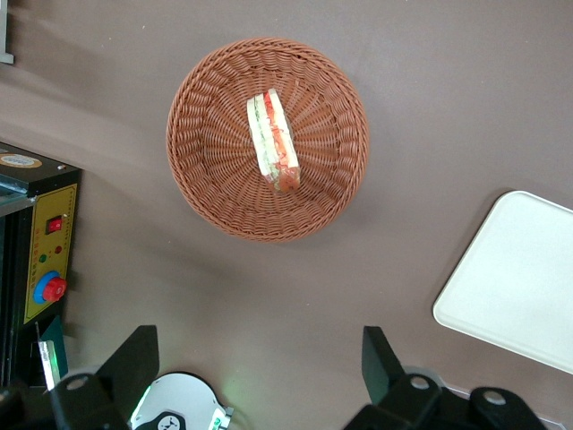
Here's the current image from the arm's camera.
For the fingers to point right at the round reddish-brown wicker basket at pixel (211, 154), the wrist-cam view says move up.
The lateral move that lines the hand up with the round reddish-brown wicker basket is 10.9 cm to the left.
